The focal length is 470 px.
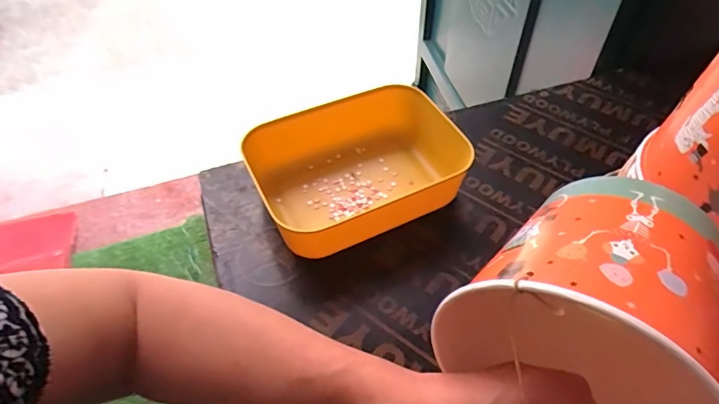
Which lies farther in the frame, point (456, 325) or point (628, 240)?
point (456, 325)

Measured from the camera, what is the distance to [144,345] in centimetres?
30.8

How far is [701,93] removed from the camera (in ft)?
1.111

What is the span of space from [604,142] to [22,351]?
0.540 meters

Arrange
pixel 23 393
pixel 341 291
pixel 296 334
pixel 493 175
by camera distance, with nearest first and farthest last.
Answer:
pixel 23 393 → pixel 296 334 → pixel 341 291 → pixel 493 175

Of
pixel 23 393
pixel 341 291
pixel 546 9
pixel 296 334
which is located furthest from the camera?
pixel 546 9

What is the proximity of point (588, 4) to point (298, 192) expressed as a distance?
0.502m

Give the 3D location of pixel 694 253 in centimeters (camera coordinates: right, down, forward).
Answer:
(18.8, 2.9, 25.4)

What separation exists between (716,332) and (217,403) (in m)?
0.298

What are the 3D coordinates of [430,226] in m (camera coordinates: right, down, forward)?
(0.067, 0.023, 0.435)

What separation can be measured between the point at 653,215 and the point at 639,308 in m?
0.082

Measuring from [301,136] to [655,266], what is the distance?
1.091ft

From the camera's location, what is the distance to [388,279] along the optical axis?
1.325 feet

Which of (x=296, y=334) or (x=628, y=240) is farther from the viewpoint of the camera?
(x=296, y=334)

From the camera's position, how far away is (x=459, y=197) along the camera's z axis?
458mm

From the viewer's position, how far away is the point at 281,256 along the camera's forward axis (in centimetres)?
42.1

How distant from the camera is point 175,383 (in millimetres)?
315

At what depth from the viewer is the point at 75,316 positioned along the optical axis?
1.030 ft

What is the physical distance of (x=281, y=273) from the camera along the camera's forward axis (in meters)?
0.411

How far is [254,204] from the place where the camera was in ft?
1.517

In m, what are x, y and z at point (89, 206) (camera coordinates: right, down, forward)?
(-0.908, 0.015, 1.637)

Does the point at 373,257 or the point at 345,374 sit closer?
the point at 345,374

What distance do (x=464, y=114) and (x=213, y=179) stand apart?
289mm
